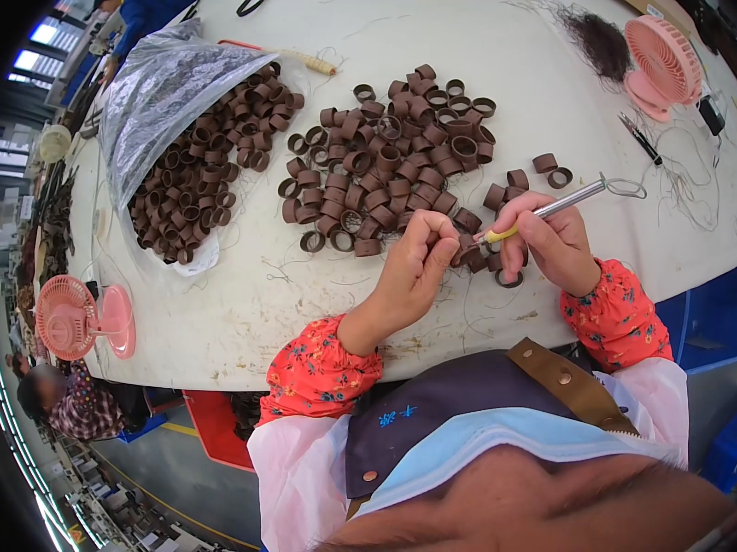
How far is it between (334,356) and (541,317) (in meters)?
0.256

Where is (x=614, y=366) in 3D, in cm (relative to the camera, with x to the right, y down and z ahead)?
(30.6, 11.3, 23.8)

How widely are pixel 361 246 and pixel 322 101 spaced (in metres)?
0.241

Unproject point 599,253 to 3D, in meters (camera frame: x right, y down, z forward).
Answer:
(0.307, -0.032, 0.284)

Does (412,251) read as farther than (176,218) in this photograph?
No

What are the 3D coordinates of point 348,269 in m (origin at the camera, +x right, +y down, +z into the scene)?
(-0.026, -0.008, 0.367)

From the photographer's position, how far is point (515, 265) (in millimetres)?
220

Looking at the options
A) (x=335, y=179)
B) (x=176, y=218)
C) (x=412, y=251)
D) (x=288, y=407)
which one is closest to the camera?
(x=412, y=251)

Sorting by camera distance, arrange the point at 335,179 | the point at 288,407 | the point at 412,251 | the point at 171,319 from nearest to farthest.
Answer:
the point at 412,251 < the point at 288,407 < the point at 335,179 < the point at 171,319

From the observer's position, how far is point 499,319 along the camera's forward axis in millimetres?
320

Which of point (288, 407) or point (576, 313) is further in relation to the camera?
point (288, 407)

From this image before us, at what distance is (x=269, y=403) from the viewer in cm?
31.1

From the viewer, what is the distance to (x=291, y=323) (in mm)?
387

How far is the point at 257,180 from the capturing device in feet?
1.303

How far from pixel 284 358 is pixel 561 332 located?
36.1cm

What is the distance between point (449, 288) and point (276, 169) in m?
0.301

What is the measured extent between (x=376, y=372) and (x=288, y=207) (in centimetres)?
23.8

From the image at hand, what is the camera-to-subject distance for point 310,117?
0.371 meters

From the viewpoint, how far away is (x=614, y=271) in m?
0.215

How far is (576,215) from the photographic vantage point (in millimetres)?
184

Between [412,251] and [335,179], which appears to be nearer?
[412,251]

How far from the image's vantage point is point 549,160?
0.909ft

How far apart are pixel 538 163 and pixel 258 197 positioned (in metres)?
0.398
